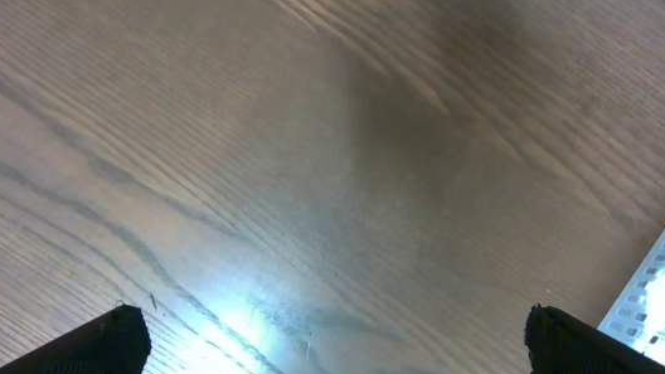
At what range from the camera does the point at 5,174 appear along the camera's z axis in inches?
13.42

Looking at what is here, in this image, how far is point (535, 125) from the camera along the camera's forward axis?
35.2 cm

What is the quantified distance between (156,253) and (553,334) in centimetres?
32.0

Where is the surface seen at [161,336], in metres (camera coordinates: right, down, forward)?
(-0.140, 0.123, 0.335)

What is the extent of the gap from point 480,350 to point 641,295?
13.2 centimetres

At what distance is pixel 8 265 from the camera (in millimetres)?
336

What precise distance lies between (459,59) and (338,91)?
109 millimetres

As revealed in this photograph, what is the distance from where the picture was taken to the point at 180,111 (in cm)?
34.7

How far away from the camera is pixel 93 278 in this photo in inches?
13.26

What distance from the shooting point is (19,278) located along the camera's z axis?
0.34 meters

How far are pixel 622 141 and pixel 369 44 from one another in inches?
9.29

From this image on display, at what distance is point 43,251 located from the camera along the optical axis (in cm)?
33.7

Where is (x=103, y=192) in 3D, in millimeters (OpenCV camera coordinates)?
(-192, 4, 342)

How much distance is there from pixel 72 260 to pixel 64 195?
54mm

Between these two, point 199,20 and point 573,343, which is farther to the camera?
point 199,20

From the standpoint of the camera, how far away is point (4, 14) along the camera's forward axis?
0.35 meters

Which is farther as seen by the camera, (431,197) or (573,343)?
(431,197)

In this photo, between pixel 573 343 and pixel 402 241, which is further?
pixel 402 241

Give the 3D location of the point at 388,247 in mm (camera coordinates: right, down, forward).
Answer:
(47, 50, 343)

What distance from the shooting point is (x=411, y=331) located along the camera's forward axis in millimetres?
339

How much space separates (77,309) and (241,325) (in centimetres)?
13.6
